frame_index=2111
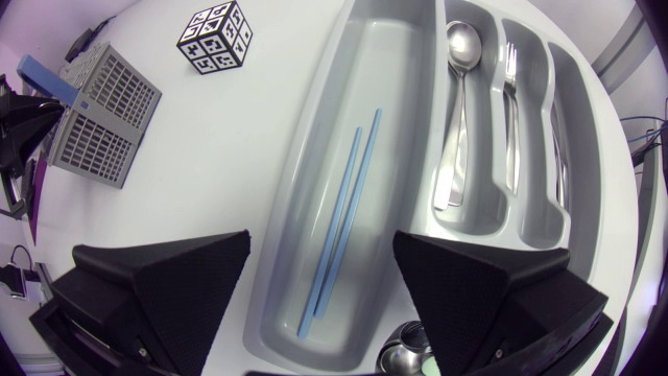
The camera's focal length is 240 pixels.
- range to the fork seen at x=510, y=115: 17.3 cm.
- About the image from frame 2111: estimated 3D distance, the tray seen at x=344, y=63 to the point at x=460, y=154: 12.5 cm.
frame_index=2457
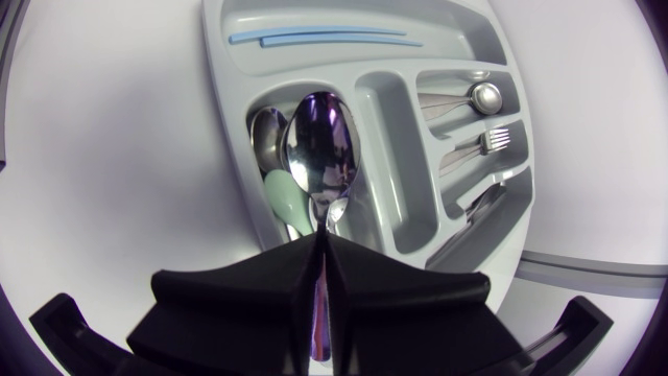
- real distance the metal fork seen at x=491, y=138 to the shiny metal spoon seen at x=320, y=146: 27.0 cm.
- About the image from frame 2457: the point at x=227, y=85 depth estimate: 11.3 cm.
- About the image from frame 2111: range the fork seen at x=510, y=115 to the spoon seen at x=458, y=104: 6.3 cm.
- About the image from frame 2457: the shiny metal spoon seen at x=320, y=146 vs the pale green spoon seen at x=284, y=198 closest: The shiny metal spoon.
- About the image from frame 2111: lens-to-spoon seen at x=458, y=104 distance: 18.1 cm.
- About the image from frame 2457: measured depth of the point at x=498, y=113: 25.8 cm.
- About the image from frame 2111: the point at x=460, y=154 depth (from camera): 17.5 cm.
